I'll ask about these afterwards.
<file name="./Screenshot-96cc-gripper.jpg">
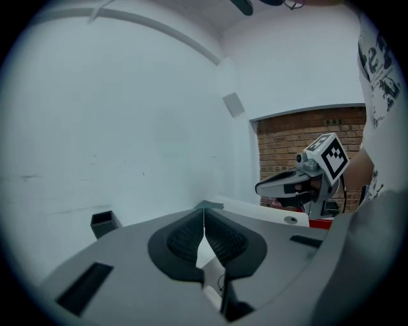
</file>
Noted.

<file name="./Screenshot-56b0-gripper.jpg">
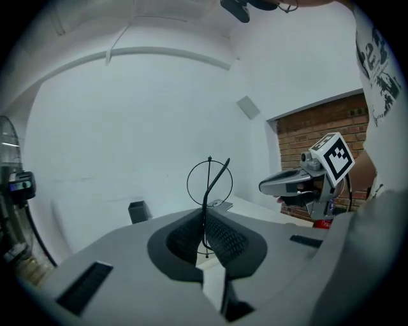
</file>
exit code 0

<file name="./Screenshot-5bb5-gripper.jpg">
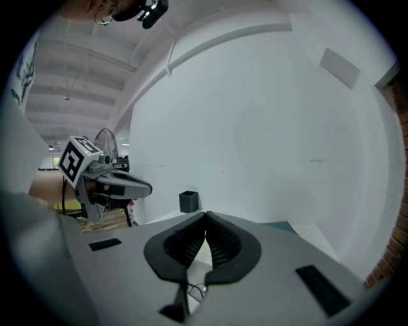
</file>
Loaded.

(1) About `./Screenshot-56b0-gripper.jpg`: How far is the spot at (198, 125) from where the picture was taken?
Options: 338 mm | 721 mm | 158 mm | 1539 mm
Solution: 721 mm
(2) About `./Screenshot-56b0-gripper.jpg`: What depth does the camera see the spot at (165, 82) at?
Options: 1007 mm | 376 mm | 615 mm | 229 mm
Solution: 615 mm
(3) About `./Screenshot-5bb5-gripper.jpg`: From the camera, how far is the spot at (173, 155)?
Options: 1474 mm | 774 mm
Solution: 774 mm
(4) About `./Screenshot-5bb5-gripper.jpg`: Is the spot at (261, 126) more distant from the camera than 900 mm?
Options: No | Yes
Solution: No
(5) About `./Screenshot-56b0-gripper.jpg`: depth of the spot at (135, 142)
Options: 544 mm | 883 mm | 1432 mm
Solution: 544 mm
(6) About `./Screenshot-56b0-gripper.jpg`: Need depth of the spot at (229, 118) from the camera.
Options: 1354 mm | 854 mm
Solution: 854 mm
